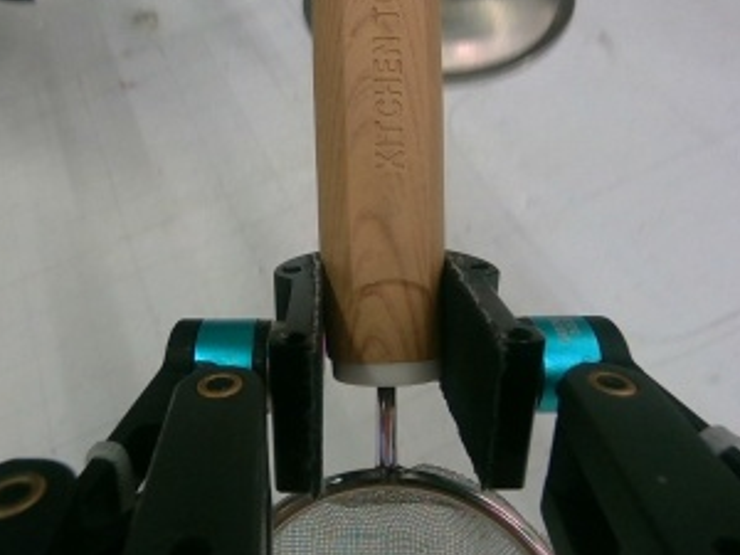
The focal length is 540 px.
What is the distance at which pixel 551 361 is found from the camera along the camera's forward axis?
2.97 inches

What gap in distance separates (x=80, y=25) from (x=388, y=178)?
315 millimetres

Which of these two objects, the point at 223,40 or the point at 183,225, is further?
the point at 223,40

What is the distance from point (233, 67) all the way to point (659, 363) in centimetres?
24.3

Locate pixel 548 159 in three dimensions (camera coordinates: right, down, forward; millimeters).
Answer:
(80, -53, 248)

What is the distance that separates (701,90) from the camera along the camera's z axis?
267mm

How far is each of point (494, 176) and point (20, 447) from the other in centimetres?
22.1

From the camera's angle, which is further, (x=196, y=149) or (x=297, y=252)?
(x=196, y=149)

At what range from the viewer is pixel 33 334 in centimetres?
20.9

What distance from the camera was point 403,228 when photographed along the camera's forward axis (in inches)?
3.31

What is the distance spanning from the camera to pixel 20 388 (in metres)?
0.20

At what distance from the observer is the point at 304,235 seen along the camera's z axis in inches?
9.06

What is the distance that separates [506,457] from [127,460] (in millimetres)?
49

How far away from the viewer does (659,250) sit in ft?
0.73

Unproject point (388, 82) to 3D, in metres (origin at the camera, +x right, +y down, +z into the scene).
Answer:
(0.003, -0.031, 0.087)

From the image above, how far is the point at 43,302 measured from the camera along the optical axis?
216mm

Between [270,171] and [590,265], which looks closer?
[590,265]
